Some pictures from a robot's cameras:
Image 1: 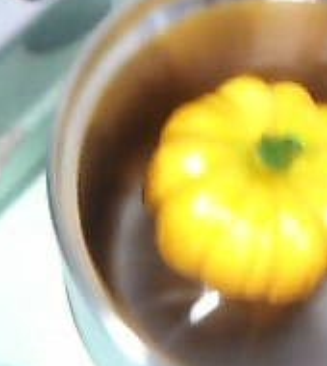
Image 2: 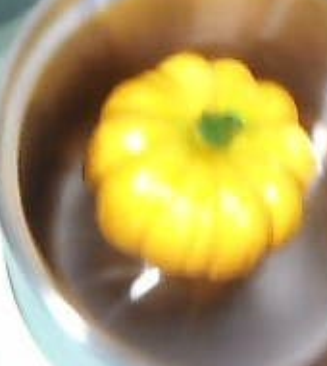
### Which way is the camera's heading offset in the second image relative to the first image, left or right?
Right

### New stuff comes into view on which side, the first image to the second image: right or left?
Right

